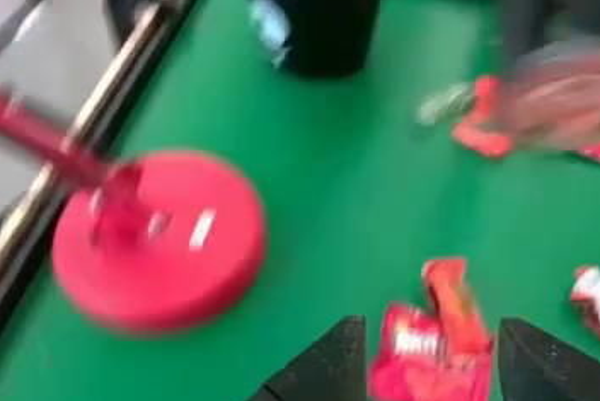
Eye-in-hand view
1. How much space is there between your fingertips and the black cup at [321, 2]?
Roughly 415 mm.
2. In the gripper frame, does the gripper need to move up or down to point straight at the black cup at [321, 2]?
Up.
